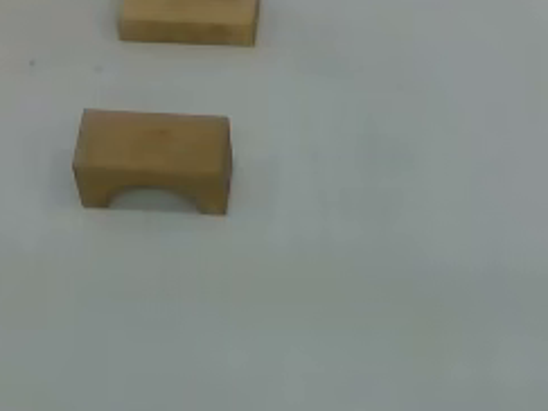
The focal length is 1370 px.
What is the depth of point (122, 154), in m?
0.552
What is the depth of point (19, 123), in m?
0.595
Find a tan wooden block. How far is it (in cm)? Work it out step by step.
Position in the image: (206, 10)
Opposite edges: (123, 5), (258, 11)
Size in the image = √((258 − 123)² + (11 − 5)²) = 135 px
Real size ≈ 6.0 cm
Depth = focal length × real size / size in the image = 1370 × 6.0 / 135 = 60.9 cm
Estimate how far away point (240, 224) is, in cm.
56.9
